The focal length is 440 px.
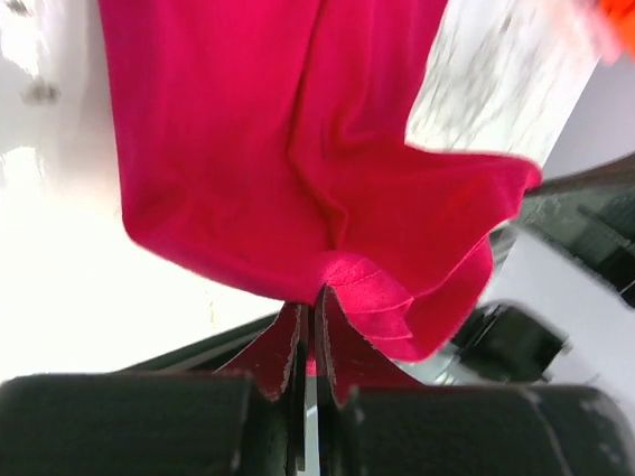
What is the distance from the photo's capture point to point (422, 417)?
0.03m

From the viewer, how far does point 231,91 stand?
0.601 ft

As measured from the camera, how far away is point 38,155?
147 mm

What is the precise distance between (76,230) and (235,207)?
0.220ft

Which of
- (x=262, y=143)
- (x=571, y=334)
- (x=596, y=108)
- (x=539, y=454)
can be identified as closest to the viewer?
(x=539, y=454)

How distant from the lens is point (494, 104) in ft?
1.34

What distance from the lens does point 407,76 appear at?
26.4 cm

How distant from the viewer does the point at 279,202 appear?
22.0 cm

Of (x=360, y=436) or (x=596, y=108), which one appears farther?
(x=596, y=108)

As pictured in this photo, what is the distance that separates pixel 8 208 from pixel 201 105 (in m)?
0.08

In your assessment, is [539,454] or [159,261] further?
[159,261]

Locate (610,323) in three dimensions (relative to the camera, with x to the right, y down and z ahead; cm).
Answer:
(47.1, 13.7, 69.6)

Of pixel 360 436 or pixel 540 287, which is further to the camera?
pixel 540 287

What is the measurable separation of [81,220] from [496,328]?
0.45 meters

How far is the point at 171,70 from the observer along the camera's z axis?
15.9 centimetres

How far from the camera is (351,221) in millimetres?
214

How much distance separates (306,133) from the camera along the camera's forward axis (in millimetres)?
221

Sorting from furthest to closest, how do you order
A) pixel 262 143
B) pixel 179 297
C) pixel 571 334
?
pixel 571 334 → pixel 179 297 → pixel 262 143

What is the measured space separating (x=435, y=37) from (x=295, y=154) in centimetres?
12.7

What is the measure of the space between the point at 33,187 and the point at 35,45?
1.84 inches

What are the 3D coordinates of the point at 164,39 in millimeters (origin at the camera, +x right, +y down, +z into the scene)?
(-53, -68, 151)

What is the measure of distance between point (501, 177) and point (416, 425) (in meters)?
0.20

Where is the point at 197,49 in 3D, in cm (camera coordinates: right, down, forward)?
(-4.5, -7.0, 16.4)
